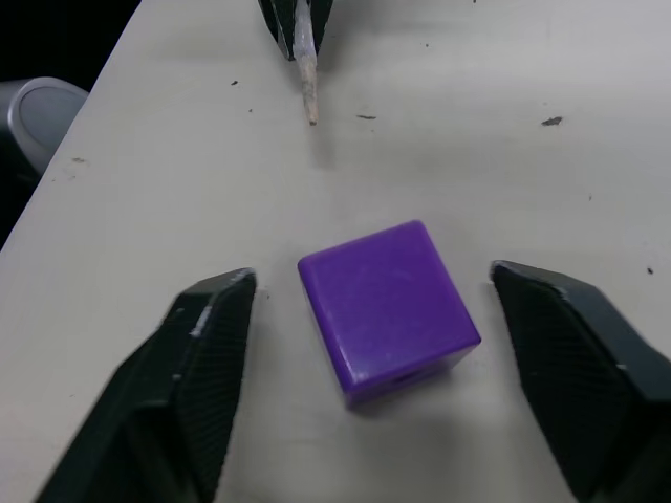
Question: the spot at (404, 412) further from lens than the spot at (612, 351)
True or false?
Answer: True.

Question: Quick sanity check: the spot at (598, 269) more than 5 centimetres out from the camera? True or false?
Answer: True.

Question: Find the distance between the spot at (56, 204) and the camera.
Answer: 12 centimetres.

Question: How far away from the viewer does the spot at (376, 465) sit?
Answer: 9 centimetres.

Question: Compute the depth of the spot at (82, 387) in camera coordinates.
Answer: 9 centimetres.

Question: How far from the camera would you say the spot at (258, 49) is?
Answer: 15 centimetres.

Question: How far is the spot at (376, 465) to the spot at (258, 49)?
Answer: 14 centimetres.

